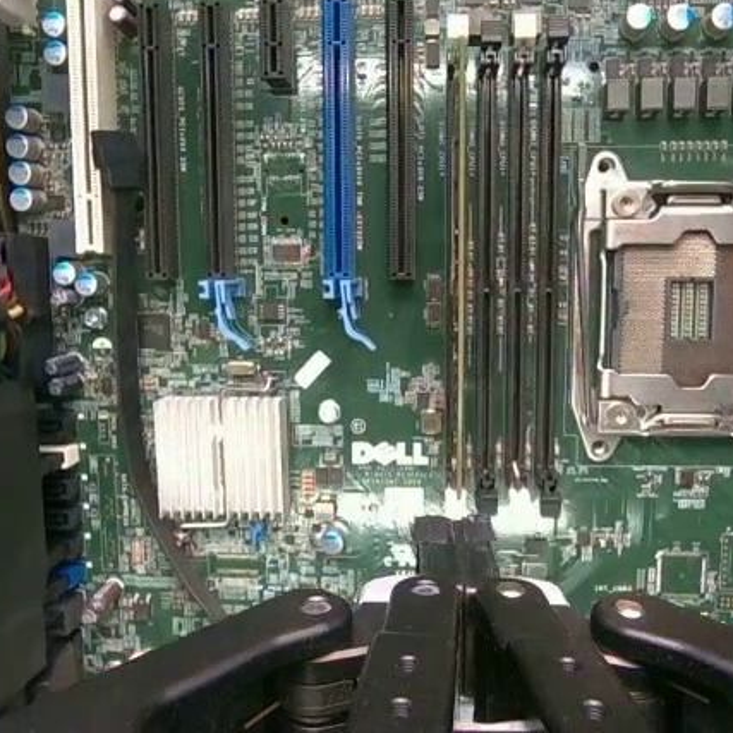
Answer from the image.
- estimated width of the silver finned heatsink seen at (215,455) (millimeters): 46
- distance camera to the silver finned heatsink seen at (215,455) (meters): 0.234
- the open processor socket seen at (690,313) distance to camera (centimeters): 22.5
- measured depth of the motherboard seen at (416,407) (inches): 9.3
